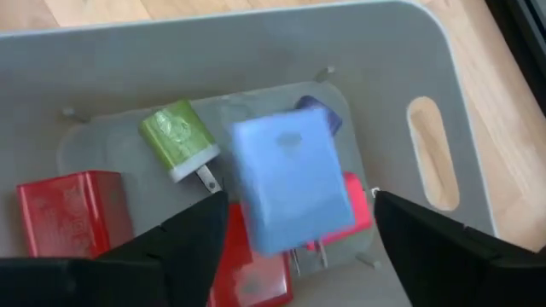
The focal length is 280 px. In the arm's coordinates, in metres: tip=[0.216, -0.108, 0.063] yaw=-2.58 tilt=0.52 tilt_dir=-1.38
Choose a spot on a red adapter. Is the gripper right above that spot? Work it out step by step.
Red adapter: at (77, 220)
Where the gripper would land: (267, 196)
Gap right in the picture: about -0.091 m
Gap up in the picture: about -0.009 m
Picture right, in the arm's axes = (cos(yaw), sin(yaw)) = (cos(-2.58), sin(-2.58)) = (-0.846, -0.533)
Picture up, in the arm's axes = (-sin(yaw), cos(yaw)) = (0.533, -0.846)
Move = gap right * picture right + gap up * picture up = -0.091 * (-0.846, -0.533) + (-0.009) * (0.533, -0.846) = (0.072, 0.056) m
New position = tip + move = (0.216, -0.108) + (0.072, 0.056) = (0.288, -0.052) m
Distance to move = sqrt(0.072^2 + 0.056^2) = 0.091 m
Lined up (within 0.02 m)? 0.091 >= 0.02, so no
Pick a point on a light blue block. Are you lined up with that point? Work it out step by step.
Light blue block: at (268, 140)
Where the gripper would land: (267, 196)
Gap right in the picture: about -0.012 m
Gap up in the picture: about 0.025 m
Picture right, in the arm's axes = (cos(yaw), sin(yaw)) = (cos(-2.58), sin(-2.58)) = (-0.846, -0.533)
Picture up, in the arm's axes = (-sin(yaw), cos(yaw)) = (0.533, -0.846)
Move = gap right * picture right + gap up * picture up = -0.012 * (-0.846, -0.533) + 0.025 * (0.533, -0.846) = (0.023, -0.015) m
New position = tip + move = (0.216, -0.108) + (0.023, -0.015) = (0.239, -0.123) m
Distance to move = sqrt(0.023^2 + (-0.015)^2) = 0.027 m
Lined up (within 0.02 m)? 0.027 >= 0.02, so no
